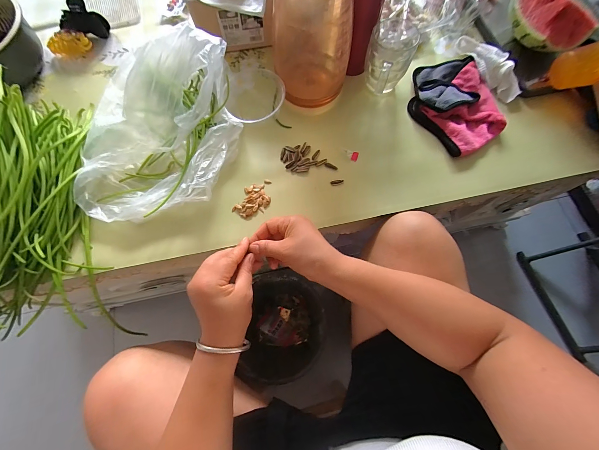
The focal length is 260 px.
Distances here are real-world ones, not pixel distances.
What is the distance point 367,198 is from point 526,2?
1.497 feet

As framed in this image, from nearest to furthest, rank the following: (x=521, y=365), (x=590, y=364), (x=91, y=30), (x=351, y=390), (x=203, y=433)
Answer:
(x=521, y=365), (x=203, y=433), (x=351, y=390), (x=91, y=30), (x=590, y=364)

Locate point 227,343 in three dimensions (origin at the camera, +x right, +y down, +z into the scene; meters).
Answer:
(-0.083, 0.137, 0.299)

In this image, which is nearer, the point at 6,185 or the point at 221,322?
the point at 221,322

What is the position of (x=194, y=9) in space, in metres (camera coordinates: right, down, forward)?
(-0.181, -0.371, 0.445)

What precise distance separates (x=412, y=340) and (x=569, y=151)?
50.8 cm

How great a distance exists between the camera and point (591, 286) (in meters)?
0.905

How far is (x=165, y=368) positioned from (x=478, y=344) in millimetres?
411

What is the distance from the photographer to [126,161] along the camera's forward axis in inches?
17.17

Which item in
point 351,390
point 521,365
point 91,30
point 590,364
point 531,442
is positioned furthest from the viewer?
point 590,364

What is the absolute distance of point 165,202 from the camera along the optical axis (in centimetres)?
39.3

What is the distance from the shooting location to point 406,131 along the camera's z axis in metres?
0.458

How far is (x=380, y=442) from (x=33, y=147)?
63.6 cm

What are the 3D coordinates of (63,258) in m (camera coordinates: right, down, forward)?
(-0.345, 0.049, 0.378)

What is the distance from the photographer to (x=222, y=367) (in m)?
0.300

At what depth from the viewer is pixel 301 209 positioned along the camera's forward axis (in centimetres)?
41.1

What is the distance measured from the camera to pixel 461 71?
0.479 meters

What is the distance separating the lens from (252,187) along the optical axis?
1.392 feet

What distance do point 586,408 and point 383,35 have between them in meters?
0.548

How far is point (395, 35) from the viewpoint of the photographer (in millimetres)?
458

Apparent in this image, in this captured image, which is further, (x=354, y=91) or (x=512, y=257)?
(x=512, y=257)

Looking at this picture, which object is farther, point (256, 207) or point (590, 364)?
point (590, 364)

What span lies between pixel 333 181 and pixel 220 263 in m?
0.228
